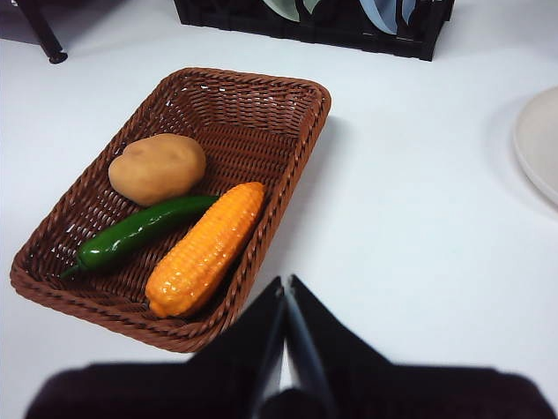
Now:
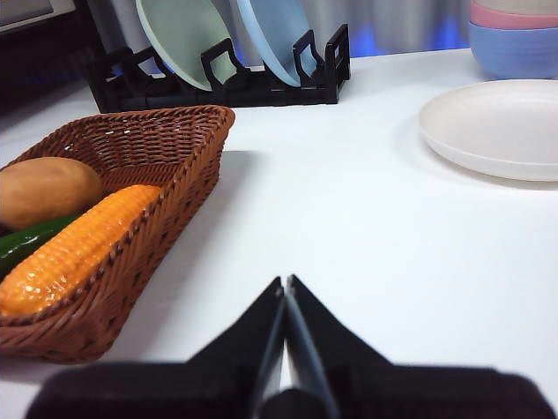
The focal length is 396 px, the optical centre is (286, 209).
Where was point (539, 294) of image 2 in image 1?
out of view
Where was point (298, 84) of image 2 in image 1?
[393, 32]
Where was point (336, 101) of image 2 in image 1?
[430, 58]
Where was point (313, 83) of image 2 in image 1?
[409, 33]
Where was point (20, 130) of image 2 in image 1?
[102, 32]
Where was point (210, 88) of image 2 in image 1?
[297, 19]
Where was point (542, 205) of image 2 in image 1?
out of view
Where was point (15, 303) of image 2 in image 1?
[164, 301]
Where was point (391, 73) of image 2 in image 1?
[498, 21]
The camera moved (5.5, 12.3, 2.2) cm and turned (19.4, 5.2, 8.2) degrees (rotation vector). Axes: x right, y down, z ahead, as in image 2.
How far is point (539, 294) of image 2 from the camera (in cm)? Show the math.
Same point in image 1: out of view, so can't triangulate
Depth by eye ~ 24.3 cm
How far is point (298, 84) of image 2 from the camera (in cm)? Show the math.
Same point in image 1: (393, 32)
Lens distortion: small
Corrected for the turn = (393, 32) rotated by (-19.4, -5.2, -8.2) degrees = (333, 169)
Shift in y = 169 - 84 = 85 px
Pixels from centre = 169 - 209 = -40 px
Depth = (focal length * move down - pixels from centre * move ahead) / shift = (396 * 12.3 - (-40) * 2.2) / 85 = (4870.8 - (-88)) / 85 = 4958.8 / 85 = 58.3 cm
